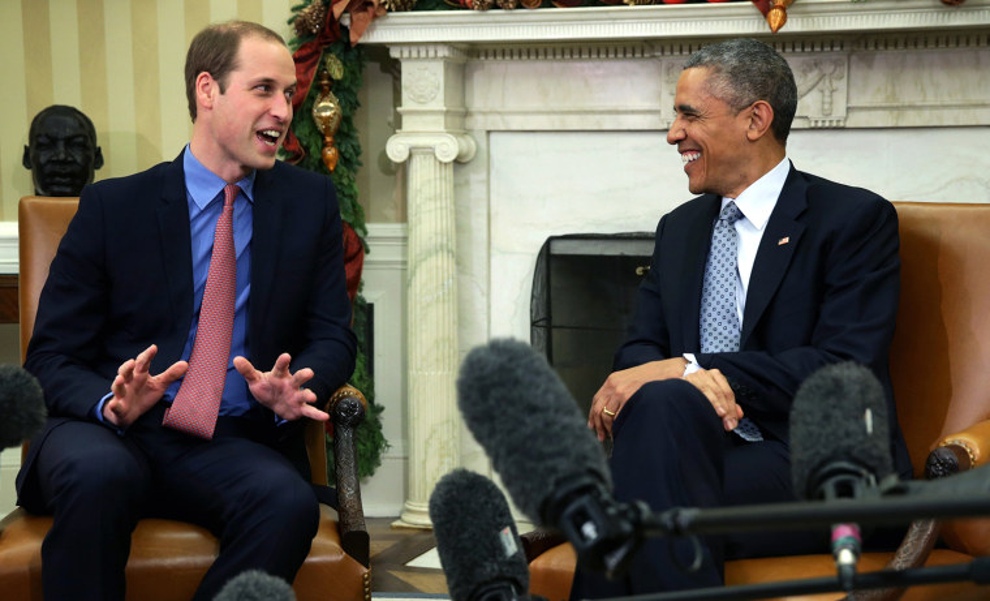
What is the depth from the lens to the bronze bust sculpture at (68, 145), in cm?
385.4
